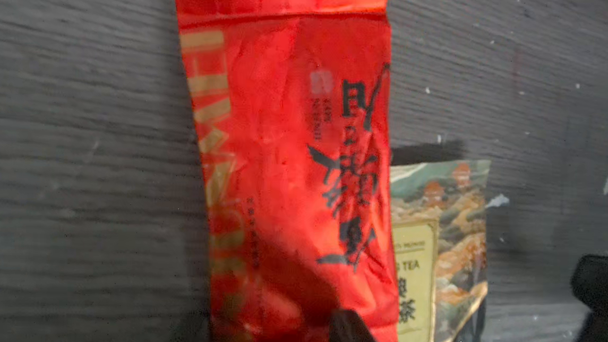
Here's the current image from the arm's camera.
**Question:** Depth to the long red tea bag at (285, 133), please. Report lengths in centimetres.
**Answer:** Roughly 8 centimeters.

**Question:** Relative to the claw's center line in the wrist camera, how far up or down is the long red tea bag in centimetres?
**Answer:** Go 5 centimeters up.

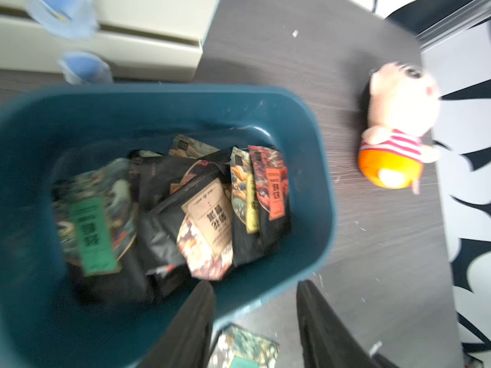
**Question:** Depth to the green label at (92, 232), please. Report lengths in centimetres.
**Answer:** Roughly 14 centimeters.

